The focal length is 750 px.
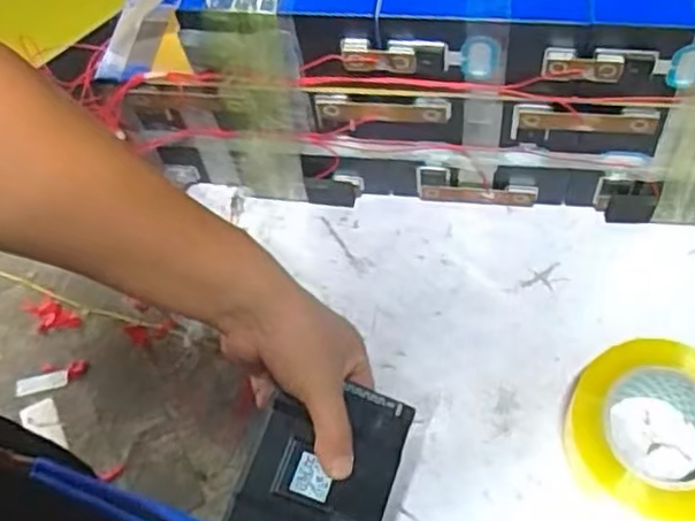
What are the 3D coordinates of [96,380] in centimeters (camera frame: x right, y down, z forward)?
(-46.3, 21.7, 144.3)

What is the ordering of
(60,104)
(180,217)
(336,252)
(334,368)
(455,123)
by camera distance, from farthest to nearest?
(336,252) → (455,123) → (334,368) → (180,217) → (60,104)

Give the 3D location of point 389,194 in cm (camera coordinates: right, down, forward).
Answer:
(4.1, -6.4, 71.0)

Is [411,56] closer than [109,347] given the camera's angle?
Yes

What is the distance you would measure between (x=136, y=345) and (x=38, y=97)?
1.132m

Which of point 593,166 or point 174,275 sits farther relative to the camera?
point 593,166

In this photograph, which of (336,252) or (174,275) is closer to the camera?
(174,275)

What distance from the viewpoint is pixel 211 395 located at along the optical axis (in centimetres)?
140.1

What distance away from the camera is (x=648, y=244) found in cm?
65.9

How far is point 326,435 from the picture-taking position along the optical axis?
51.4 centimetres

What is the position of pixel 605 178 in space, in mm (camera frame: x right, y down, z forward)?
(225, -71, 635)

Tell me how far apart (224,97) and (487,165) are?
23.1 centimetres

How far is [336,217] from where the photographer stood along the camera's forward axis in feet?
2.315

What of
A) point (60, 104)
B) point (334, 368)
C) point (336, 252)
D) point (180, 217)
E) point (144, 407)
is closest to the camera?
point (60, 104)

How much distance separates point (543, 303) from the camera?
0.642m

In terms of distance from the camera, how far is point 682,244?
0.653m

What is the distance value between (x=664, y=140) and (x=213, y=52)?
366 mm

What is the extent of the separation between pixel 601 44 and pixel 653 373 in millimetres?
245

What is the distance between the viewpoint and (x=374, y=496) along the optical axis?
1.750ft

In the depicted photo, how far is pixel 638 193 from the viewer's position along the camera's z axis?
0.640 m

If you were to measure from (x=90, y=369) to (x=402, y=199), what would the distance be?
945 mm

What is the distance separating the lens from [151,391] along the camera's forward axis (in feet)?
4.664

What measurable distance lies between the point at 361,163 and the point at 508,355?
21.0 centimetres
